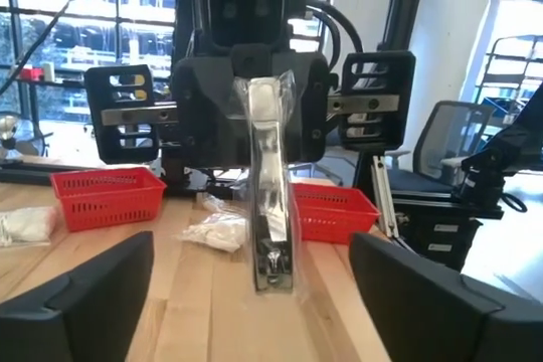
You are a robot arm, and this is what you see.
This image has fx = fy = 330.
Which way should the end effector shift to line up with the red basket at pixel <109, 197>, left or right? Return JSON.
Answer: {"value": "left"}
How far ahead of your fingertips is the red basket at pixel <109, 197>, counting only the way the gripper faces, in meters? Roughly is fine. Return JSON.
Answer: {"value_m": 0.33}
